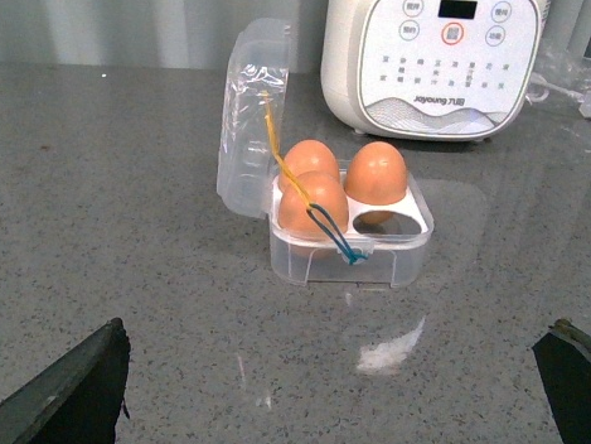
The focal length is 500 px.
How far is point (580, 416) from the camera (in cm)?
8.8
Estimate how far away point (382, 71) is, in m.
0.444
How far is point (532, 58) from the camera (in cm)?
43.5
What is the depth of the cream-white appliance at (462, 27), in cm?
43.9
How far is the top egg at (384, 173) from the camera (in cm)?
33.1
